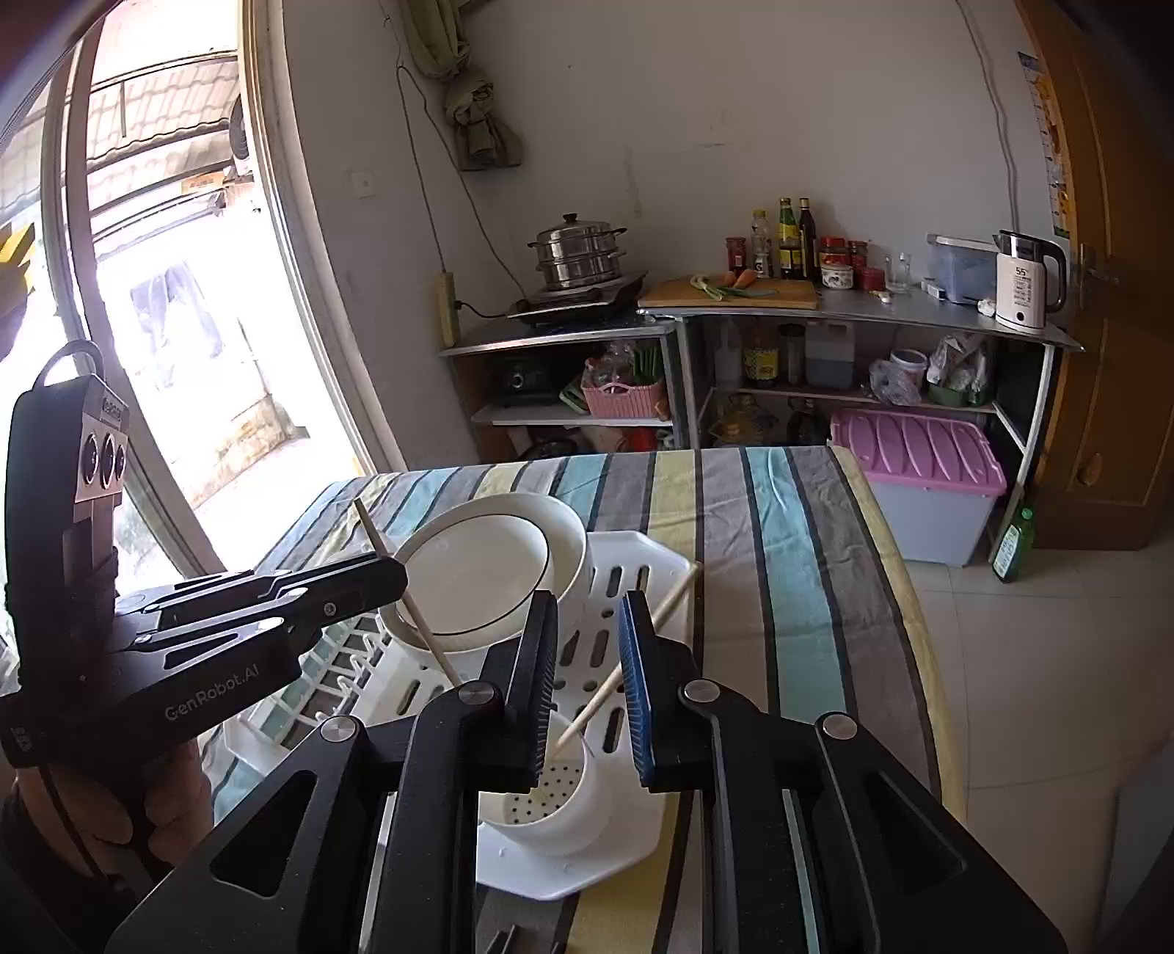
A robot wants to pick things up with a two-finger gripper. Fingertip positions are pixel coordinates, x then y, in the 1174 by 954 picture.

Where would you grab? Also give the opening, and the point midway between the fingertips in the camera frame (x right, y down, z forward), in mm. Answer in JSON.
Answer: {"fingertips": [[508, 853], [620, 764]], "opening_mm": 75, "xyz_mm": [-9, 157, 182]}

